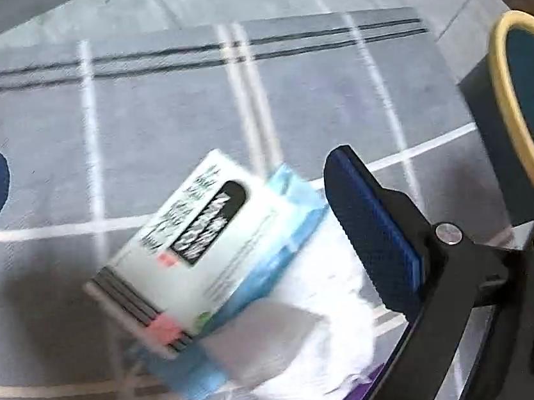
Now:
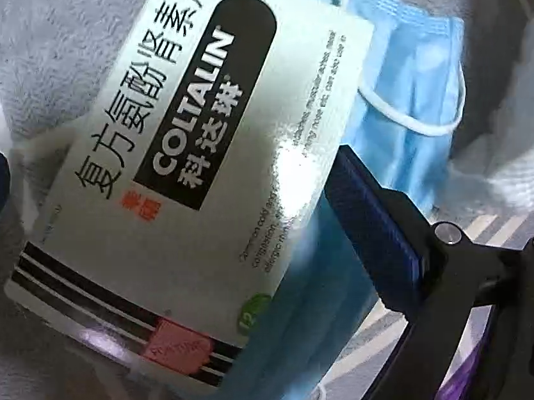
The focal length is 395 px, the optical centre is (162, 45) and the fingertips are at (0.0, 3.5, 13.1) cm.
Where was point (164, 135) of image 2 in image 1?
[185, 233]
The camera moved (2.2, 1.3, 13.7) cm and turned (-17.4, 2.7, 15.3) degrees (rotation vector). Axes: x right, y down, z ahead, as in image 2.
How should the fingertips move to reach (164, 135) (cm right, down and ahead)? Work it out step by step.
Same point in image 1: (185, 233)
Lens distortion: too large to triangulate
Depth ~ 10.6 cm
Right of the camera = (x - centre x) * depth / focal length = (164 - 162) * 10.6 / 395 = 0.1 cm
Down from the camera = (y - centre y) * depth / focal length = (135 - 45) * 10.6 / 395 = 2.4 cm
From the fingertips = (right, down, depth) - fingertips = (0.1, 2.4, 10.6) - (0.0, 3.5, 13.1) = (0.1, -1.1, -2.5) cm
Between the fingers? maybe
